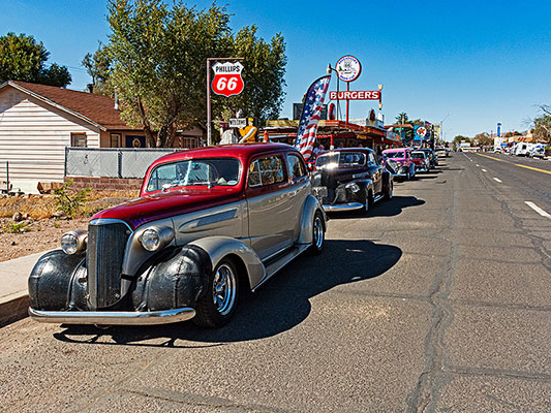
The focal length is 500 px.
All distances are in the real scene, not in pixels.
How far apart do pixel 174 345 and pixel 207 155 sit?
253 centimetres

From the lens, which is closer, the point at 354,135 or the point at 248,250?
the point at 248,250

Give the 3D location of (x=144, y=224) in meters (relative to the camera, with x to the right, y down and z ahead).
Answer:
(-1.18, 0.16, 4.49)

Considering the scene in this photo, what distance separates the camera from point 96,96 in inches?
1218

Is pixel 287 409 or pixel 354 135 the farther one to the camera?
pixel 354 135

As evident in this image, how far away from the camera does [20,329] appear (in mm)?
5090

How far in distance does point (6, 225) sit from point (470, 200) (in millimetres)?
12802

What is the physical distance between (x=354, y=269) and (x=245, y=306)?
2.08 meters

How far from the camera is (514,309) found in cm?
519

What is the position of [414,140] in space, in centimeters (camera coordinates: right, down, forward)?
(1701, -806, 6102)

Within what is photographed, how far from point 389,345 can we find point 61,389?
262cm

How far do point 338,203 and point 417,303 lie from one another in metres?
6.96

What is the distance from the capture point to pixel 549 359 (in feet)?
12.9

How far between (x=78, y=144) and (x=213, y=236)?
73.9ft

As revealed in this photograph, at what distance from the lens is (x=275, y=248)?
6.43m

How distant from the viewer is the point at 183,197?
512cm

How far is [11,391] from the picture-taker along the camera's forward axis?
3.67 m

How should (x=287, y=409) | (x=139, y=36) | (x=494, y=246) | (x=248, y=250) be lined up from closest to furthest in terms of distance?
(x=287, y=409), (x=248, y=250), (x=494, y=246), (x=139, y=36)

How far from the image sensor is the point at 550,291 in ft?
19.0

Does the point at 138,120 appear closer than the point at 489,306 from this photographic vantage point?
No

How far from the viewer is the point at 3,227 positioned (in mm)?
10523

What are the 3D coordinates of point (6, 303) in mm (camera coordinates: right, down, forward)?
(-2811, 1011, 5257)

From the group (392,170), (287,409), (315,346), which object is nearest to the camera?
(287,409)
